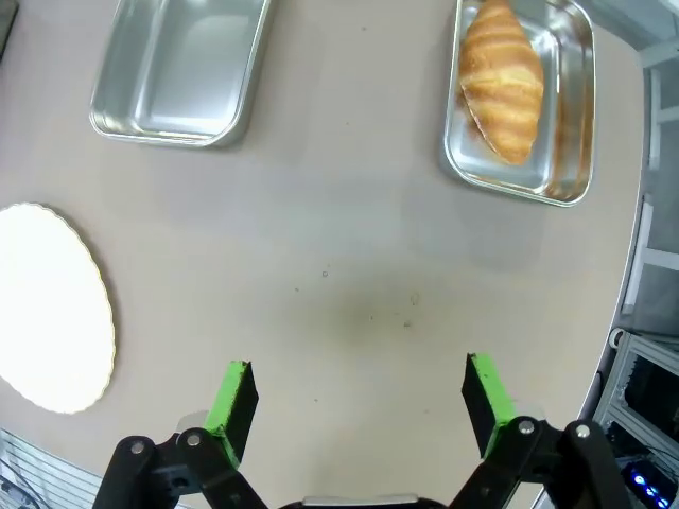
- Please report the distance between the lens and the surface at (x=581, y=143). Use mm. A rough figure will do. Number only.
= 258
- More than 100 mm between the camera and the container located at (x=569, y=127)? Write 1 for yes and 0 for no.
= 1
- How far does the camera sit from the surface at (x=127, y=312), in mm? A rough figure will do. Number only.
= 312
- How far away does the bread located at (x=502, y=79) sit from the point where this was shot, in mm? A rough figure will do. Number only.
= 243
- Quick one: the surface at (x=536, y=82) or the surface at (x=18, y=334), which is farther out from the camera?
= surface at (x=18, y=334)
